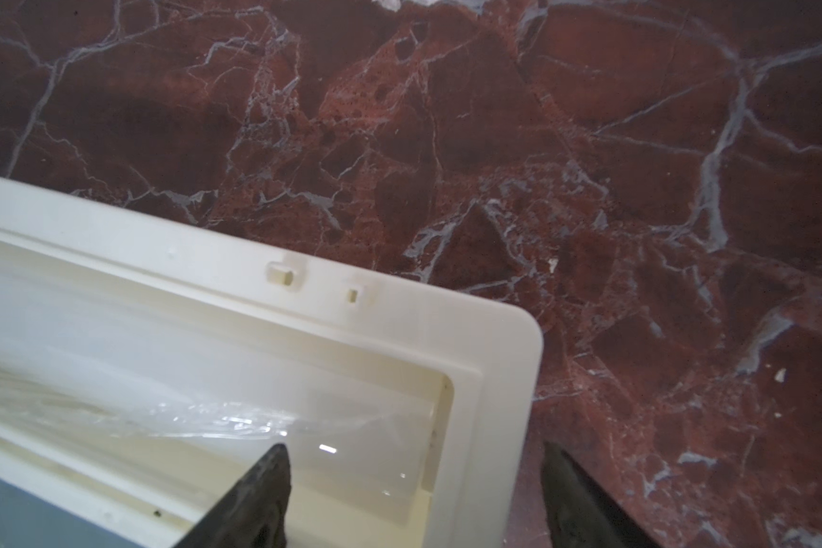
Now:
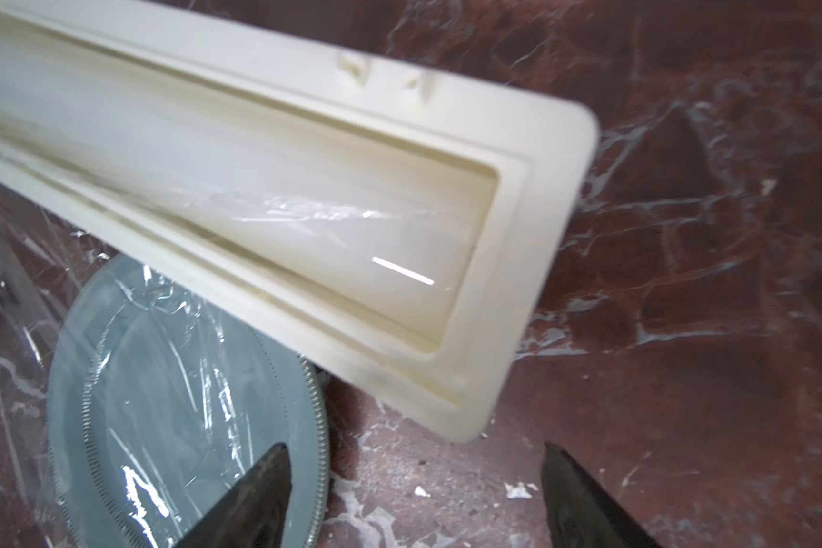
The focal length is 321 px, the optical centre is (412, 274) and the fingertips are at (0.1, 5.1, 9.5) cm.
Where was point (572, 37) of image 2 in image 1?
[385, 150]
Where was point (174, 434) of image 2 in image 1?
out of view
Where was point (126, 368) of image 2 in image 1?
out of view
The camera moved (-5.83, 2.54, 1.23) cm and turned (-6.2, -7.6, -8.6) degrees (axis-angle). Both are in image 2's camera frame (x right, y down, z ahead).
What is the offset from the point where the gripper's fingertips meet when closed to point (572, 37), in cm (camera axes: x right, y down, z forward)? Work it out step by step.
Match in image 1: (385, 150)
Lens distortion: small
Corrected for the turn = (385, 150) rotated by (6.2, 7.6, 8.6) degrees = (450, 108)
Disparity in x = 450 - 572 = -122 px
Pixels from centre = 450 - 412 = 38 px
Depth = (focal length * move right - pixels from centre * move ahead) / disparity = (321 * (-5.83) - 38 * 1.23) / (-122) = (-1871.43 - 46.74) / (-122) = -1918.17 / (-122) = 15.7 cm
Right of the camera ~ 7.9 cm
Down from the camera ~ -10.8 cm
Offset = (right, down, depth) - fingertips = (7.9, -10.8, 15.7) - (0.1, 5.1, 9.5) = (7.8, -15.9, 6.2) cm
Would the fingertips close on that exact spot? no
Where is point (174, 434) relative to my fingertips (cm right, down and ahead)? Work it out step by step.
Match in image 1: out of view, so can't triangulate
Depth ~ 20.6 cm
Right of the camera ~ -15.3 cm
Down from the camera ~ 9.6 cm
Offset = (right, down, depth) - fingertips = (-15.3, 9.6, 20.6) - (0.1, 5.1, 9.5) = (-15.4, 4.5, 11.1) cm
Would the fingertips close on that exact spot? no
